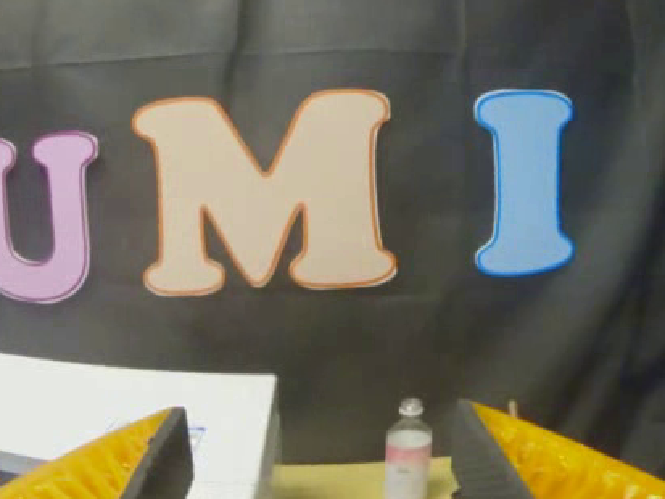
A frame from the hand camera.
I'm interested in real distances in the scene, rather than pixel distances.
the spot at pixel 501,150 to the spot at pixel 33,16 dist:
81.6 cm
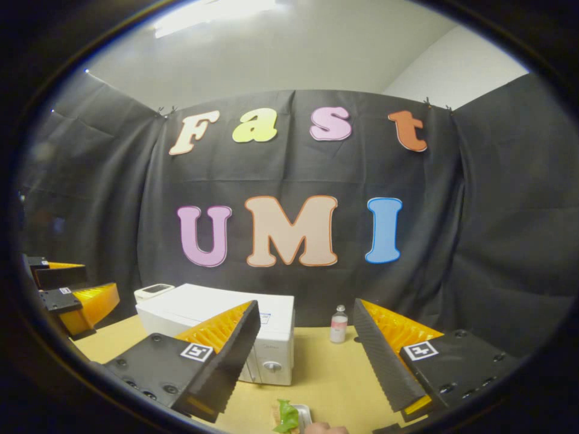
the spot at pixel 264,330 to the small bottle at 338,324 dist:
35.9 cm
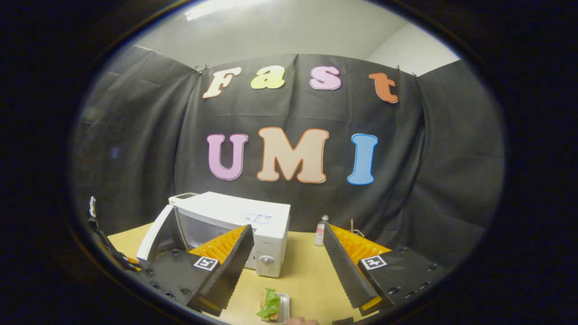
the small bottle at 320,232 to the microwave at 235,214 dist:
41.7 cm
